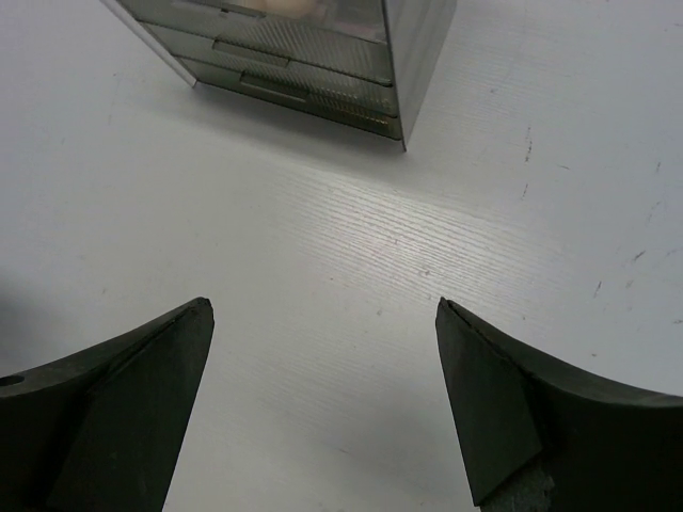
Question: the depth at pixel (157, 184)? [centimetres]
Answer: 45.4 centimetres

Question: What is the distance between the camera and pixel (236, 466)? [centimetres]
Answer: 39.7 centimetres

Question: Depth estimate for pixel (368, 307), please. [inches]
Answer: 15.4 inches

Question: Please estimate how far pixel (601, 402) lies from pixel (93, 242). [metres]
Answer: 0.512 metres

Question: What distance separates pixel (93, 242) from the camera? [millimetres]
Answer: 462 millimetres

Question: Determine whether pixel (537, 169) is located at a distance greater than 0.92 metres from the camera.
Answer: no

